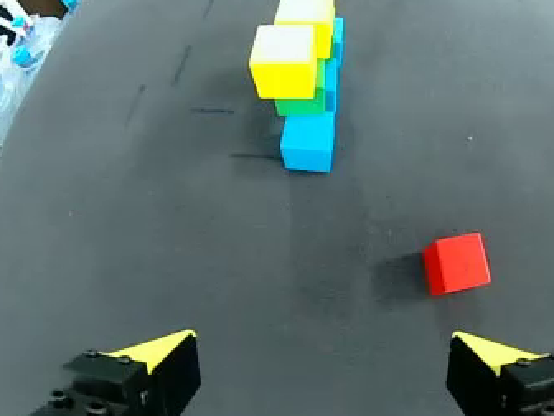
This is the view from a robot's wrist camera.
Knock the blue cube seen at (309, 137) into the red cube seen at (455, 261): which way does the red cube seen at (455, 261) go on camera, right or left? Right.
If the red cube seen at (455, 261) and the yellow cube seen at (282, 61) traded places, would the red cube seen at (455, 261) then be on the left or right of the yellow cube seen at (282, 61) in the photo? Left.
